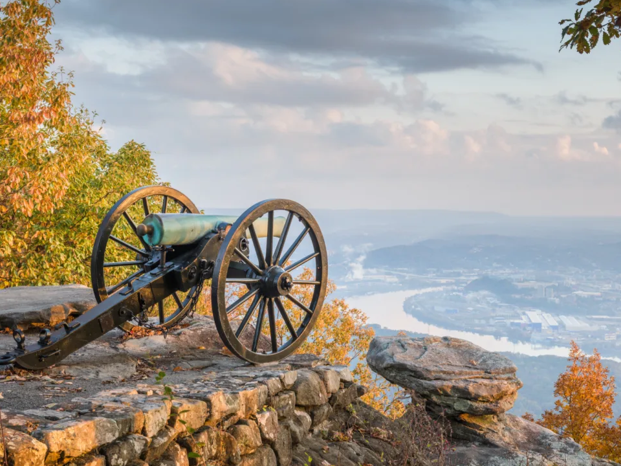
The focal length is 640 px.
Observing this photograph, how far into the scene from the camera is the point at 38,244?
1567 cm

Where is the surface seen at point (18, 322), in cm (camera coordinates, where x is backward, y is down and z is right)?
(-689, 97, -317)

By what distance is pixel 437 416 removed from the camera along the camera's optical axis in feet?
30.8

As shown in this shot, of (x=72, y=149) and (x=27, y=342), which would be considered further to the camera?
(x=72, y=149)

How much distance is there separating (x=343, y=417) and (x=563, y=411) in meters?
21.5

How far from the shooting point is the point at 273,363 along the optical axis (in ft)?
21.5

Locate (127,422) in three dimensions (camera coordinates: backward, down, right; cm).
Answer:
(-400, 119, -116)

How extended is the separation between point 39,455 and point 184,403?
1.34 meters

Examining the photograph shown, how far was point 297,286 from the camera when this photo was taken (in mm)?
28112

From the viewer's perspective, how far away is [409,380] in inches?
374

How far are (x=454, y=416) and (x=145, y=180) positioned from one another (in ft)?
39.4

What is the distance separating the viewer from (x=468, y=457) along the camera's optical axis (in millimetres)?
8831

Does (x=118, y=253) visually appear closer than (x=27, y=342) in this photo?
No

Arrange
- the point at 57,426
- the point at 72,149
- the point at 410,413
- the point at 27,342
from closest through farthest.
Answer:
the point at 57,426, the point at 27,342, the point at 410,413, the point at 72,149

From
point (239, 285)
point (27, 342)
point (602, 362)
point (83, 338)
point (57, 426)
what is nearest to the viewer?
point (57, 426)

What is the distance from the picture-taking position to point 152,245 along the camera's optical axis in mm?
6157

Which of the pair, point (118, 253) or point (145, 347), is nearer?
point (145, 347)

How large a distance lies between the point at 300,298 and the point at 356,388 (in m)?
19.5

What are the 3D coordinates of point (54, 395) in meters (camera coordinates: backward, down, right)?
(-4.85, 1.25, -1.96)

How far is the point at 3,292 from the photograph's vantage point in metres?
8.38

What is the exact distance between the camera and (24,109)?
12.5 m

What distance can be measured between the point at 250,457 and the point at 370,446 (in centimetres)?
191

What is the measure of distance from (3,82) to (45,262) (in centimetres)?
514
